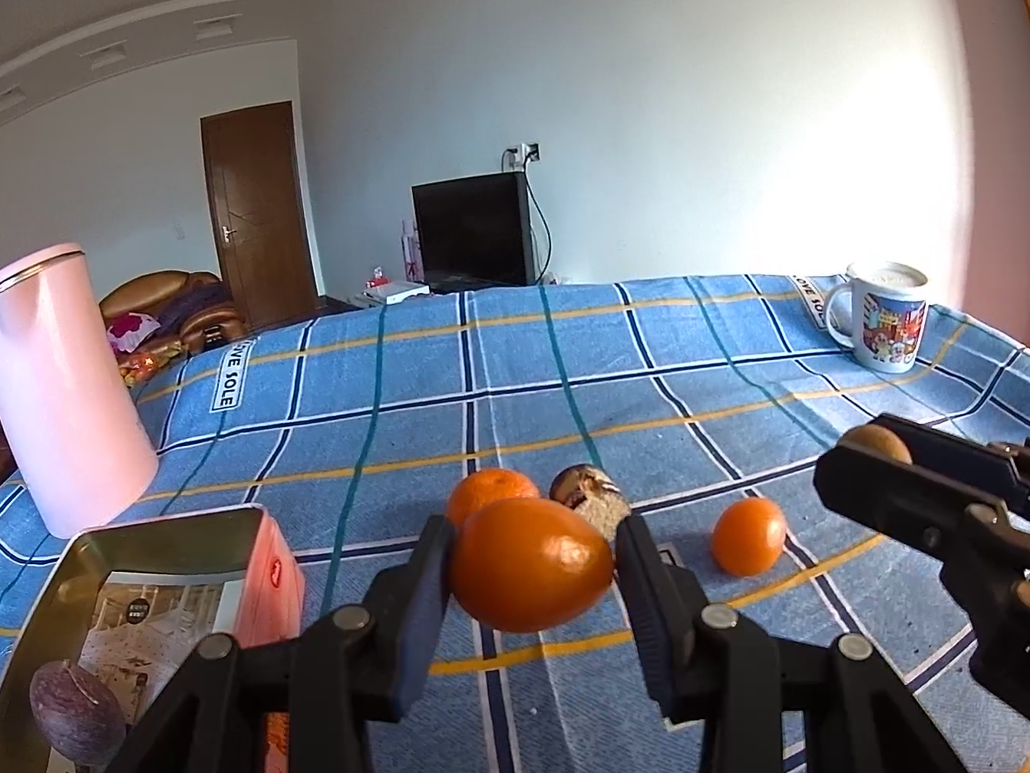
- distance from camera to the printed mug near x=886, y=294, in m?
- Approximately 0.340 metres.
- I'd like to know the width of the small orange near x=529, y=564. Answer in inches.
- Approximately 1.5 inches.
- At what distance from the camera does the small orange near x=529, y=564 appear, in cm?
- Approximately 9.9 centimetres.
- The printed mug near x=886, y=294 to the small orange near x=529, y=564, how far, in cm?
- Approximately 43.4 centimetres.
